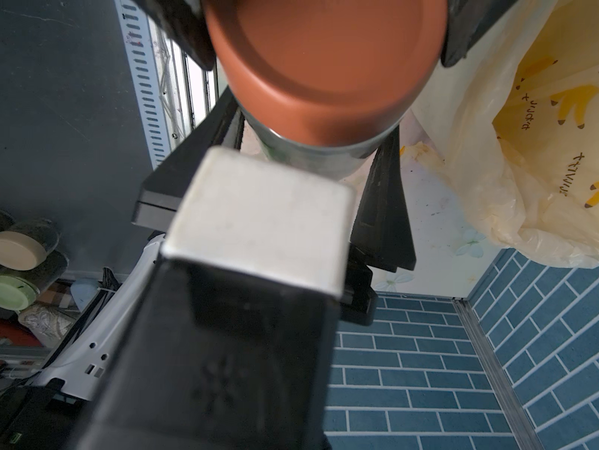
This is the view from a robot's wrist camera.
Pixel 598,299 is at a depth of 0.421 meters.
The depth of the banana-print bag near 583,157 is 0.265 meters.
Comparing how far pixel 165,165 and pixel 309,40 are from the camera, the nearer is pixel 309,40.
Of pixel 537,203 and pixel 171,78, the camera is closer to pixel 537,203.
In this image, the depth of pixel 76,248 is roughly 0.679 meters.
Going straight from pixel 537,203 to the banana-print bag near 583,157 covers 0.135 meters.
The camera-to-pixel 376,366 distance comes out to 0.661 meters.
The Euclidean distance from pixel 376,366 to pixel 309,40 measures 0.739 meters.
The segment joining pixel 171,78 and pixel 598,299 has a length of 0.856 meters.
